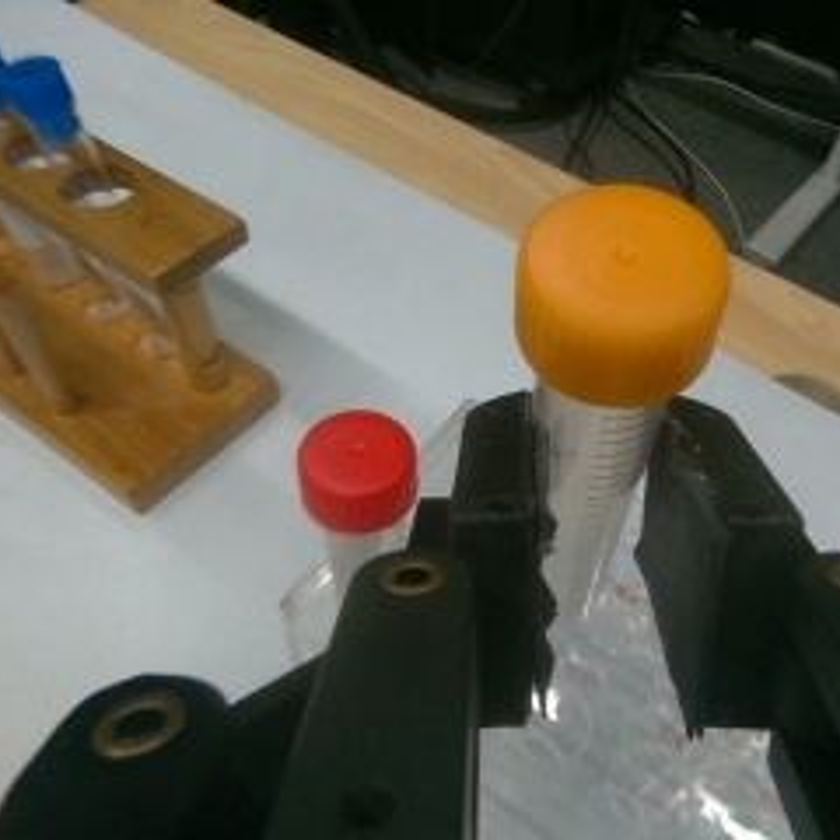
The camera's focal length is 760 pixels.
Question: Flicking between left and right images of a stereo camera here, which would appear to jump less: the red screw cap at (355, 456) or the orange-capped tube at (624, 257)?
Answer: The red screw cap.

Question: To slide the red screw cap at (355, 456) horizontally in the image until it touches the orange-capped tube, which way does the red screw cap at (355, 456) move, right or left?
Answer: Right.

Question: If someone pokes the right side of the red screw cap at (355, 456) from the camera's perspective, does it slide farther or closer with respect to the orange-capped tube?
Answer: Farther.

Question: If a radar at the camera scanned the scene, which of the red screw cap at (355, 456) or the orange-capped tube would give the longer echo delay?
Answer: The red screw cap.

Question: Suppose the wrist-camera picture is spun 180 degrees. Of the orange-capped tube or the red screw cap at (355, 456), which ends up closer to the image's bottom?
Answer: The orange-capped tube.

